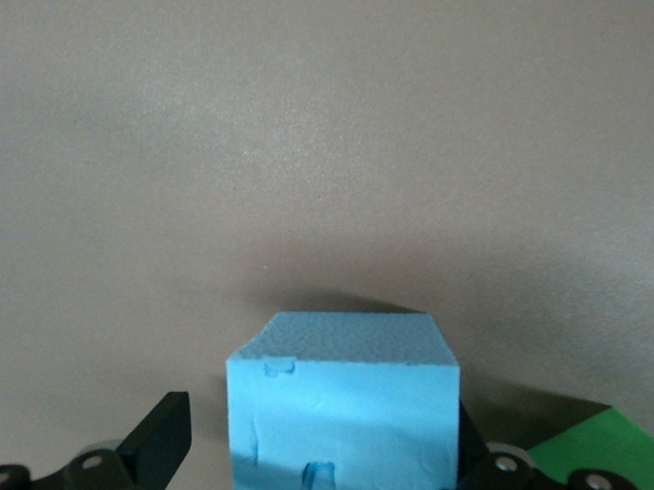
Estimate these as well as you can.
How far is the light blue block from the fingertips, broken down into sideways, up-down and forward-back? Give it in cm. Right 1.2 cm, up 3.4 cm, back 5.8 cm.
